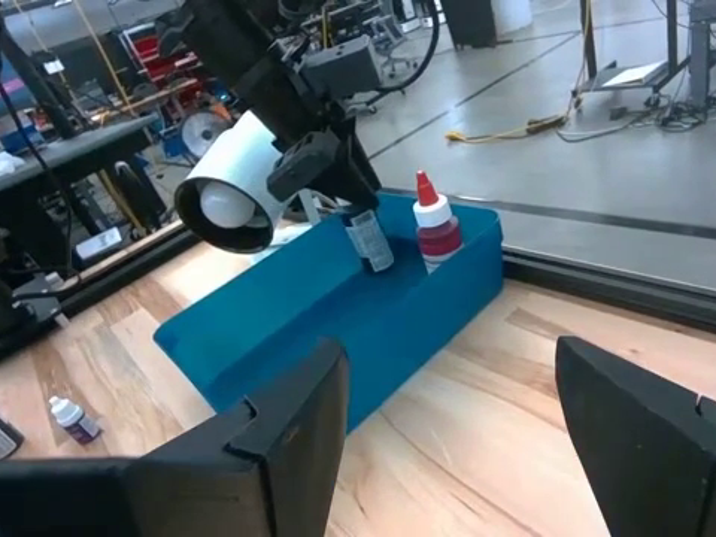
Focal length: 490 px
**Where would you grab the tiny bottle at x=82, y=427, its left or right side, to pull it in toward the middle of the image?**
right

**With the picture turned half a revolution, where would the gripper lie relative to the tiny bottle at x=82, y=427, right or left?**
left

